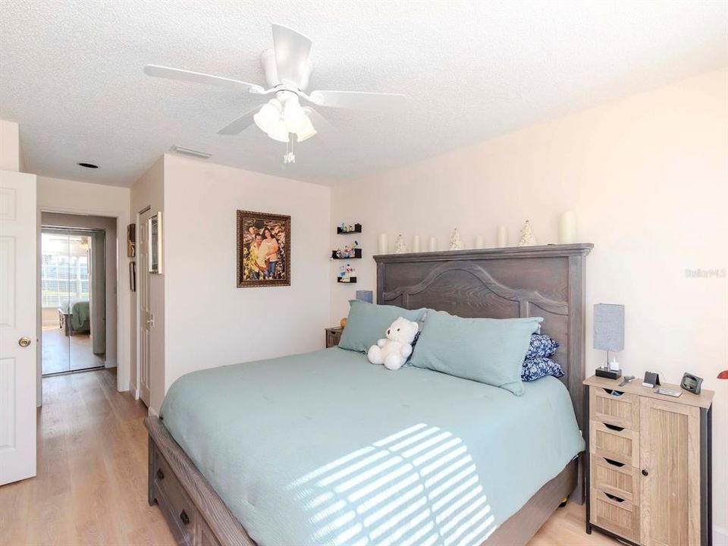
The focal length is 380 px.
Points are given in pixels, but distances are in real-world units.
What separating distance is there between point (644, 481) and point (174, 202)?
381 cm

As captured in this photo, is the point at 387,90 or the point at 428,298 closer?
the point at 387,90

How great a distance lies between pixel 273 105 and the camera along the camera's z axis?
1.58 meters

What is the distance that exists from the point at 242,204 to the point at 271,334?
1405mm

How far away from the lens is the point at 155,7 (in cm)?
149

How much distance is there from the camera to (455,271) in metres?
3.04

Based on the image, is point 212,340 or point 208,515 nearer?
point 208,515

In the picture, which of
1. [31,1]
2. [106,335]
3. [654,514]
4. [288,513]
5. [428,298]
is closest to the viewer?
[288,513]

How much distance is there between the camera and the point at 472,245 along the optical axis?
3080 millimetres

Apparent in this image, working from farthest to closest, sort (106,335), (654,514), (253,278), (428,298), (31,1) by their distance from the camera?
(106,335) → (253,278) → (428,298) → (654,514) → (31,1)

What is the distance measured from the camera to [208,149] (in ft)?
10.4

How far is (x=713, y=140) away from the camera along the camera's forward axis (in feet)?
6.50

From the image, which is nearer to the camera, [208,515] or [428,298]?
[208,515]

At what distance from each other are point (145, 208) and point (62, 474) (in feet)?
7.86

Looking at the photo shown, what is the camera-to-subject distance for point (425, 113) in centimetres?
246

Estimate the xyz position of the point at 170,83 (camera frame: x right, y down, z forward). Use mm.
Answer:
(-1073, -1052, 2088)

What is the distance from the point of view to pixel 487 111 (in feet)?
7.99

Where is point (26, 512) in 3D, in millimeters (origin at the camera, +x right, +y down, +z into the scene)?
(-2015, 1427, 2248)

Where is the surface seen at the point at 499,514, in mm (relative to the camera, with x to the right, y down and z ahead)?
(558, 995, 1554)

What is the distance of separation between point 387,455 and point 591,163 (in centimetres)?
222

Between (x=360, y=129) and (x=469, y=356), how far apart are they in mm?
1743

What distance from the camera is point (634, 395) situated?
6.39ft

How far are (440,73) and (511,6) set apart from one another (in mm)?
521
